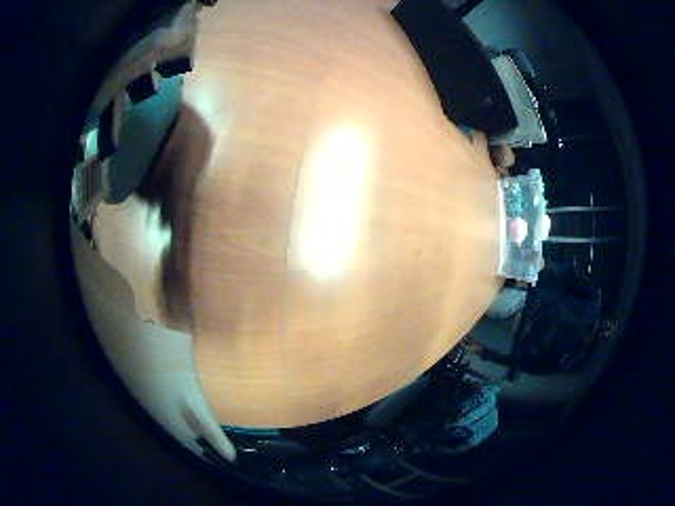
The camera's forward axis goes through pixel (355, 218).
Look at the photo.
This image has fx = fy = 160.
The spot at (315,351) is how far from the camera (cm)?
About 13.0 cm

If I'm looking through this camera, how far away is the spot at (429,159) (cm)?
About 22.5 cm

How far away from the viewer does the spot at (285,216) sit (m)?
About 0.123 m

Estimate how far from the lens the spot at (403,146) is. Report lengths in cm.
About 19.6 cm

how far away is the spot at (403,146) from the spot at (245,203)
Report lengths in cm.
About 19.3 cm

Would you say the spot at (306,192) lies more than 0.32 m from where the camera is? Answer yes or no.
No

